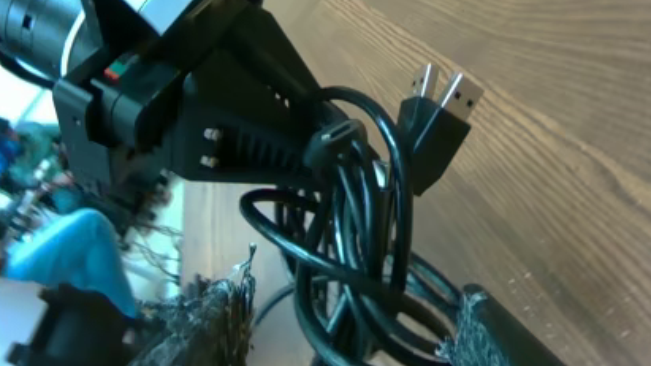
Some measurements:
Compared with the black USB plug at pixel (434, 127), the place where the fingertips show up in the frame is lower.
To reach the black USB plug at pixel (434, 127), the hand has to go right.
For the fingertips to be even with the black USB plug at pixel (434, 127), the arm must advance 7.6 centimetres.
